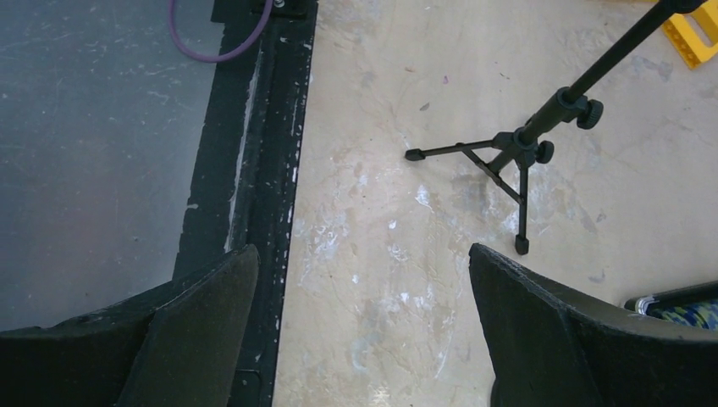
Input: What depth would a depth sensor at the camera report for the surface at (629, 325)? Tell me briefly.
Output: Maybe 69 mm.
Input: Determine whether the surface at (220, 281) is located at a distance greater than 70 mm from the camera. Answer yes or no.
Output: Yes
Input: Depth to the surface at (225, 140), please. Answer in a sentence.
Output: The camera is 410 mm from the surface at (225, 140).
Input: Find the depth of the surface at (208, 112). Answer in a sentence.
Output: It's 418 mm away.
